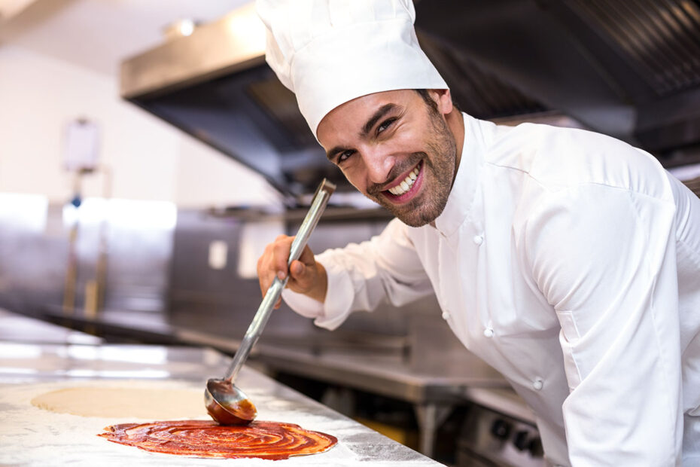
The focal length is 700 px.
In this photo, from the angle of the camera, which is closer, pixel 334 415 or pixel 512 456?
pixel 334 415

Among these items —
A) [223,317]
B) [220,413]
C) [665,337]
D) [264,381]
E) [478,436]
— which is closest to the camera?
[665,337]

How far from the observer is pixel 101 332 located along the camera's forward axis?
12.9 ft

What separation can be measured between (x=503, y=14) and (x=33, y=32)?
3601 mm

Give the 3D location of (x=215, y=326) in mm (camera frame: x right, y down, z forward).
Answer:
(-713, 493, 3715)

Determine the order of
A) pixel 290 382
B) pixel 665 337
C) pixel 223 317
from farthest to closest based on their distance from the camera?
pixel 223 317, pixel 290 382, pixel 665 337

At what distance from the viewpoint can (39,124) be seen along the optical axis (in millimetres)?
4691

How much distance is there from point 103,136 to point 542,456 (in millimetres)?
4034

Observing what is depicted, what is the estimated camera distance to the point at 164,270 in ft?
16.1

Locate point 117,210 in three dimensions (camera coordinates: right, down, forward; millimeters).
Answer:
(-1609, -159, 4836)

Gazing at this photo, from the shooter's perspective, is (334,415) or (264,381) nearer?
(334,415)

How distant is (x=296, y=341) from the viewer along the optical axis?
3037 millimetres

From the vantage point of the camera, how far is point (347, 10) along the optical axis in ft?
3.83

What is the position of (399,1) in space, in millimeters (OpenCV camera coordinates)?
(86, -404, 1217)

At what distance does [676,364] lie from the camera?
92cm

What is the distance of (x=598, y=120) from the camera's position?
1.90 m

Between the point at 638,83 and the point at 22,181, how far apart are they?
4.08 metres

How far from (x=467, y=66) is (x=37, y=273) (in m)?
3.62

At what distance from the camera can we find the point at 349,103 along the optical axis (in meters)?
1.14

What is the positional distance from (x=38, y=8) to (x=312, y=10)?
3.47 meters

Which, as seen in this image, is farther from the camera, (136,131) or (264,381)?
(136,131)

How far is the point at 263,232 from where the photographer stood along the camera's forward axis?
4023 mm

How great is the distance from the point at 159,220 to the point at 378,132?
402cm
